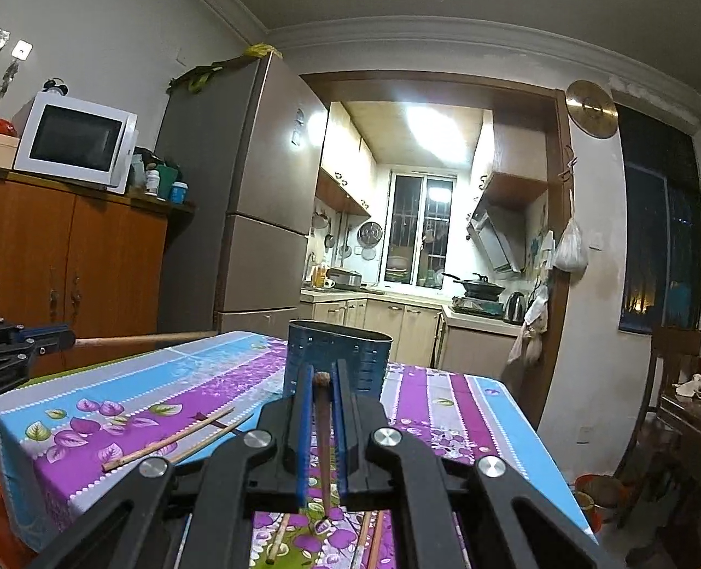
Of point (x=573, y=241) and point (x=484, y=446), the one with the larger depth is point (x=573, y=241).
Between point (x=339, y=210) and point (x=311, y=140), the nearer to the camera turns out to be point (x=311, y=140).
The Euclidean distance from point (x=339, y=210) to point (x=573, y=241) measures 9 ft.
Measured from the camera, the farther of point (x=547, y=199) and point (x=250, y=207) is point (x=547, y=199).
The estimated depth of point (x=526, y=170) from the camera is 6 ft.
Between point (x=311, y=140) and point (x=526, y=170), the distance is 4 ft.
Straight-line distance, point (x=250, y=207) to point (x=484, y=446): 3 ft.
